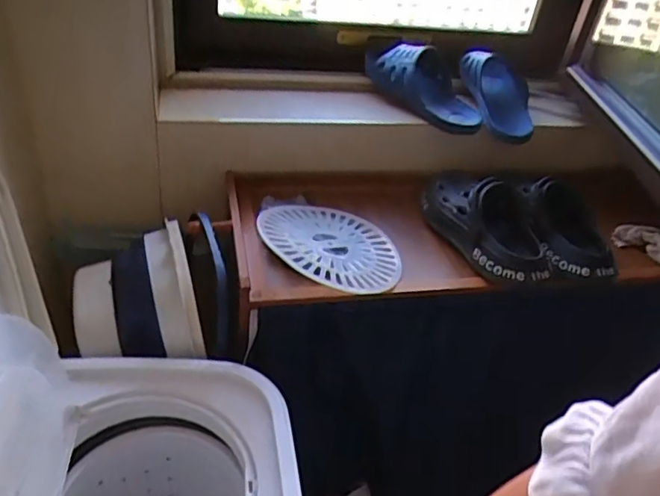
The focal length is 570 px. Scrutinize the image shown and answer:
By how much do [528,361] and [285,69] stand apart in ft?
2.202

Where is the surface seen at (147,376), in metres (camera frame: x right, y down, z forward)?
(-0.229, 0.160, 0.710)

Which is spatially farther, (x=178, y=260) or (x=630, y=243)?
(x=630, y=243)

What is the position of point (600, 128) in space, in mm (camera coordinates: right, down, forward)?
(519, -228, 1086)

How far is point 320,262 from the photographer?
31.55 inches

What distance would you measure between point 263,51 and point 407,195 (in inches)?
14.18

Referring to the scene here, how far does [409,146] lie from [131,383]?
2.056ft

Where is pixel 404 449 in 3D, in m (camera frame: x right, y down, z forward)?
(0.145, 0.394, 1.109)

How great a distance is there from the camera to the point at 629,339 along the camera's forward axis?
3.251 feet

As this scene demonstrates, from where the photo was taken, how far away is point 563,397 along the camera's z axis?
40.77 inches

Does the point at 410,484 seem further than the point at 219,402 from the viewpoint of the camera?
Yes

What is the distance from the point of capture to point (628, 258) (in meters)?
0.953

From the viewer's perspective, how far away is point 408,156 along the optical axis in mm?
1060

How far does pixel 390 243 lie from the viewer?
0.917 metres

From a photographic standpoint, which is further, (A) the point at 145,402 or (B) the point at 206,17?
(B) the point at 206,17

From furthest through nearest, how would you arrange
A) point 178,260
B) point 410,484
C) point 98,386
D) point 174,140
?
point 410,484
point 174,140
point 178,260
point 98,386

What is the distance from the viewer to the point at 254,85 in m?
1.050

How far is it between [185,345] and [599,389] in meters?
0.754

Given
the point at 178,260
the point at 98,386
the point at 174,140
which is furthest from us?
the point at 174,140

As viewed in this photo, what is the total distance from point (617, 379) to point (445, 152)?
520mm

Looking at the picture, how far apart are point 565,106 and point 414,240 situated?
47.2 centimetres

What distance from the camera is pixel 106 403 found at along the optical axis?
2.262 feet

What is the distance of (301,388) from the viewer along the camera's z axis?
99.2 cm
